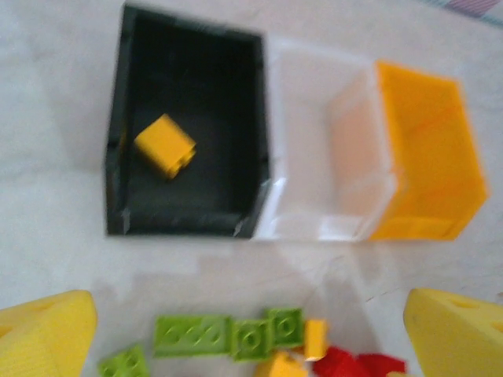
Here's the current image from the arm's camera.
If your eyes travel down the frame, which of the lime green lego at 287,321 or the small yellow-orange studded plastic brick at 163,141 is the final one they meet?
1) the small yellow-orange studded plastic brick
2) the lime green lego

2)

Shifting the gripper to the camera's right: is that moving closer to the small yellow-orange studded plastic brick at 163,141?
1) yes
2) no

2)

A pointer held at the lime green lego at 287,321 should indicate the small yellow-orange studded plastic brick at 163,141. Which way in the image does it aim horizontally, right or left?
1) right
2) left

2)

